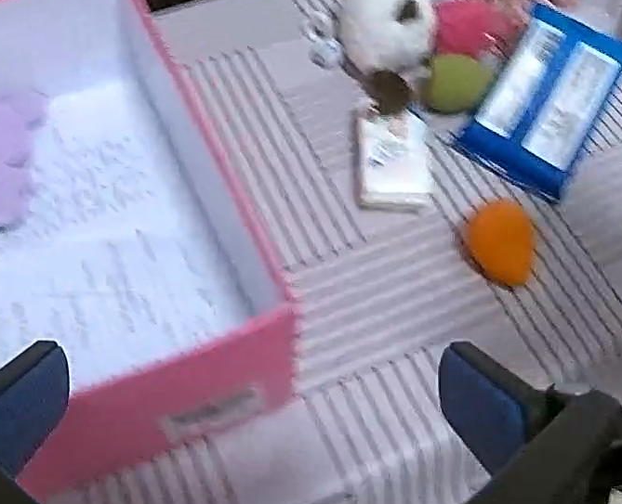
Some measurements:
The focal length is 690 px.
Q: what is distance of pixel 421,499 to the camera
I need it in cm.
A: 35.9 cm
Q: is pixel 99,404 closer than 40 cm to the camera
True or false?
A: True
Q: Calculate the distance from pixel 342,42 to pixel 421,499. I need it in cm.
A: 31.6 cm
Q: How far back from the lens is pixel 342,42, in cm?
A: 48.6 cm
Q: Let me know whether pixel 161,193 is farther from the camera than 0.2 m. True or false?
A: True
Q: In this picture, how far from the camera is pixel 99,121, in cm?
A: 46.6 cm
